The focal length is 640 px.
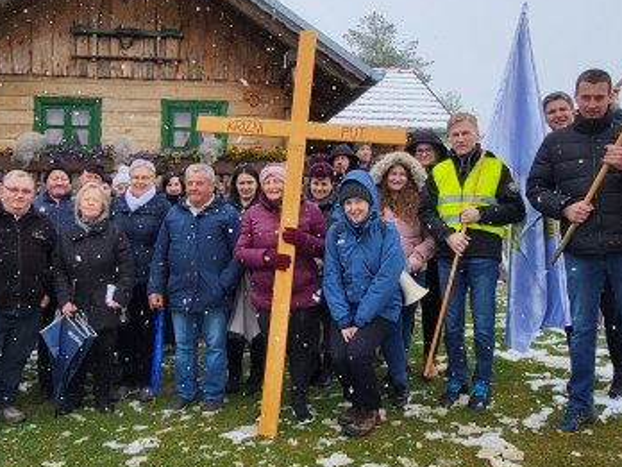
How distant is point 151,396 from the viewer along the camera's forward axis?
223 inches

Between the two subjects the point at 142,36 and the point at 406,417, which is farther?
the point at 142,36

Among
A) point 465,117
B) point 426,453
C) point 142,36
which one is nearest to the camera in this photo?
point 426,453

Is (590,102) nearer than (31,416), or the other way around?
(590,102)

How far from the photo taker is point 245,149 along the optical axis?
9211 millimetres

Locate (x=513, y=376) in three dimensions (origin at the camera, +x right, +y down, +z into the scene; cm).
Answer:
(179, 126, 601)

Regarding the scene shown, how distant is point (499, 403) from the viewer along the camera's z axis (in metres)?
5.20

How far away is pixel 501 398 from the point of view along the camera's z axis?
534 centimetres

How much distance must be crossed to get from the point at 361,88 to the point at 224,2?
2.69 meters

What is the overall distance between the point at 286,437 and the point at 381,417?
0.74 metres

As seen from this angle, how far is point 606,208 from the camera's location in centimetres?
436

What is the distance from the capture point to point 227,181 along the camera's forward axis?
9028 mm

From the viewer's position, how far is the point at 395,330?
5027 millimetres

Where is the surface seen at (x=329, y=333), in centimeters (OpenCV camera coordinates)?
(12, 75, 498)

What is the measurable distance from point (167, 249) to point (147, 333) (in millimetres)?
1050

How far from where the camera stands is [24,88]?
9830mm

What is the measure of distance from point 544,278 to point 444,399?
4.40ft

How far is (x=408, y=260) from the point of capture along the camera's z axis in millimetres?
5337

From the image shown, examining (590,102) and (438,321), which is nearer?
(590,102)

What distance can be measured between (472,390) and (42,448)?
3.24m

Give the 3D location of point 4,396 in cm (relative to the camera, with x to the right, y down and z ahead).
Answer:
(-261, 137, 533)

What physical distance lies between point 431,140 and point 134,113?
607cm

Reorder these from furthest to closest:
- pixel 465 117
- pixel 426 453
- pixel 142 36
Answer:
pixel 142 36
pixel 465 117
pixel 426 453
